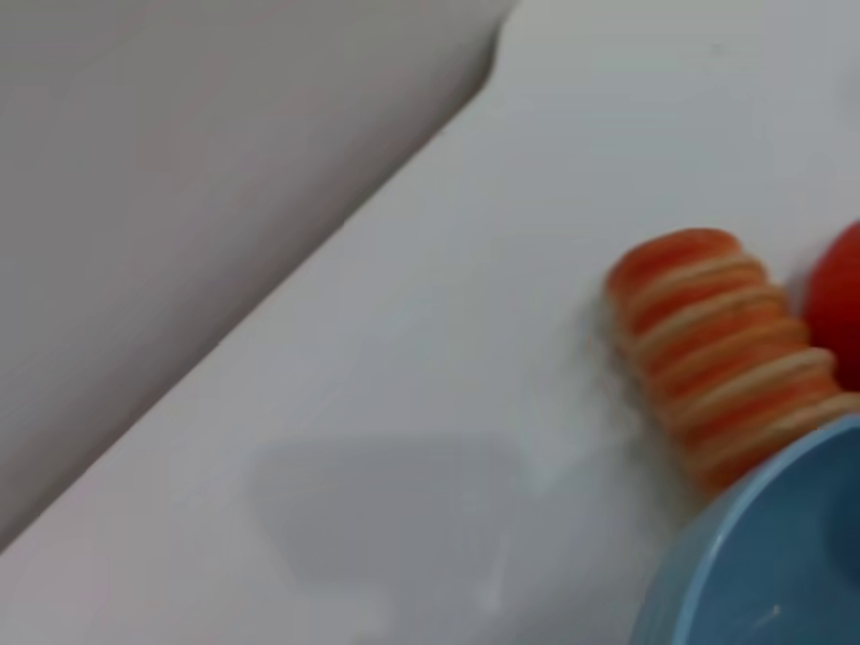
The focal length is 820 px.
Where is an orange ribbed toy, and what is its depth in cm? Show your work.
Pixel: (712, 355)
Endpoints: (641, 391), (788, 304)
Span in pixels = sqrt((788 - 641)^2 + (391 - 304)^2) = 171 px
True span ≈ 5.9 cm
Distance = focal length * true span / span in pixels = 820 * 5.9 / 171 = 28.3 cm
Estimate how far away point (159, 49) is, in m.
0.277
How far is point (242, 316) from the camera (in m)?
0.385
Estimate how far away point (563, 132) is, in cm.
38.2
